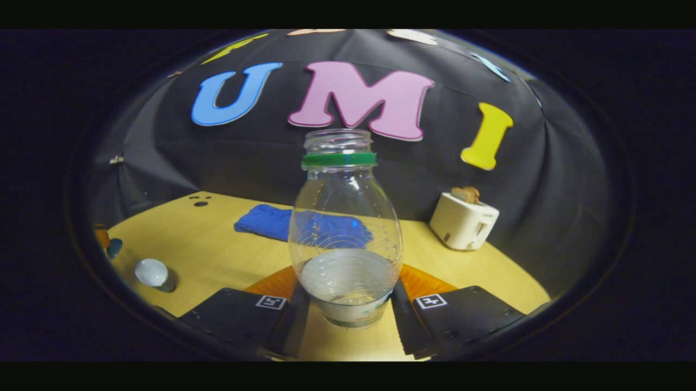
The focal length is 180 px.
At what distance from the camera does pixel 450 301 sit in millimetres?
69

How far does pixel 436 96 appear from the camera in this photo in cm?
39.7

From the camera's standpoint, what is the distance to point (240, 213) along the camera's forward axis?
1.637ft

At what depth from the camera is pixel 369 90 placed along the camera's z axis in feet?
1.350

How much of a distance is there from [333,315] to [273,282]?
48 millimetres

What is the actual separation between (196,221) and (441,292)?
582 millimetres

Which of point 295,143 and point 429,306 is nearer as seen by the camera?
point 429,306

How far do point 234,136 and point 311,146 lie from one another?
0.616m

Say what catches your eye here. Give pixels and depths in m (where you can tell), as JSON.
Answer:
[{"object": "teacup", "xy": [154, 273]}, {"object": "white toaster", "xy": [464, 221], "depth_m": 0.427}, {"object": "clear water bottle", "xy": [346, 228]}, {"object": "lid", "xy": [113, 247]}]

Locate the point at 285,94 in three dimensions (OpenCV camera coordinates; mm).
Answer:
(-180, -417, 419)

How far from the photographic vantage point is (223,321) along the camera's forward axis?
0.165 ft

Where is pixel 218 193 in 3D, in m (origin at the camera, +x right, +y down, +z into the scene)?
(-0.540, -0.093, 0.633)

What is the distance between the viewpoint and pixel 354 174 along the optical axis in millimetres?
82

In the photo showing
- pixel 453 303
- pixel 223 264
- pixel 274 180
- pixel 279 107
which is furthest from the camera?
pixel 274 180

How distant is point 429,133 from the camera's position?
1.542 ft

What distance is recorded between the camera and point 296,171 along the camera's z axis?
0.568 m

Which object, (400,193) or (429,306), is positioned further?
(400,193)

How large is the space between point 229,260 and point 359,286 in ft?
1.026
